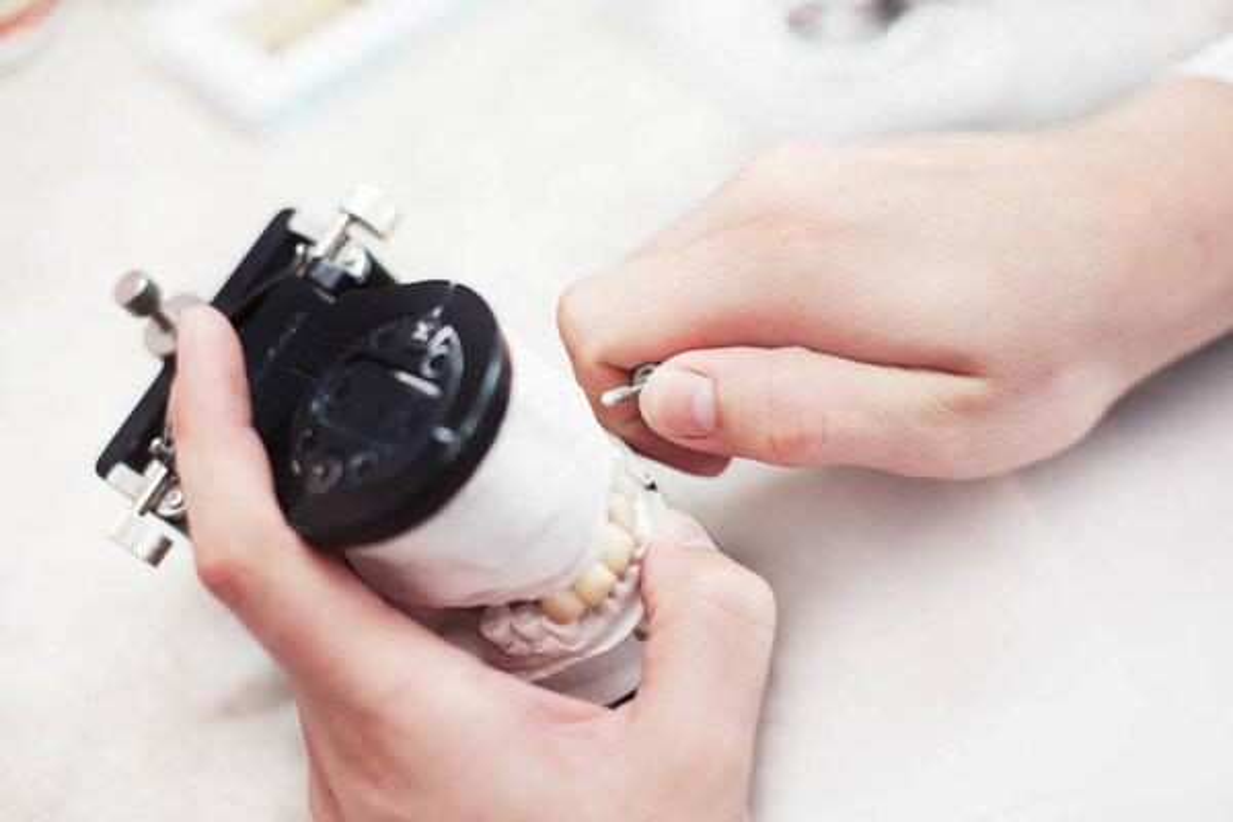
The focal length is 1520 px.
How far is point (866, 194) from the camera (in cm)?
37.6
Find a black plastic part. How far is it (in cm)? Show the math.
Location: (350, 391)
Opposite edges: (165, 362), (502, 420)
Span in the image = sqrt((502 - 165)**2 + (420 - 362)**2) = 342 px
Real span ~ 6.6 cm
Depth = focal length * real span / span in the image = 1520 * 6.6 / 342 = 29.3 cm
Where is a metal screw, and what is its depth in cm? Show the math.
Location: (153, 307)
Opposite edges: (126, 274), (173, 352)
Span in the image = sqrt((173 - 126)**2 + (352 - 274)**2) = 91 px
Real span ~ 2.1 cm
Depth = focal length * real span / span in the image = 1520 * 2.1 / 91 = 35.1 cm
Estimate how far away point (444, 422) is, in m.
0.280
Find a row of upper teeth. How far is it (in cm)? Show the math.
Location: (607, 564)
Opposite edges: (566, 623), (636, 492)
Span in the image = sqrt((636 - 566)**2 + (623 - 492)**2) = 149 px
Real span ~ 3.1 cm
Depth = focal length * real span / span in the image = 1520 * 3.1 / 149 = 31.6 cm
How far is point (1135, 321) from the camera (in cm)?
37.5
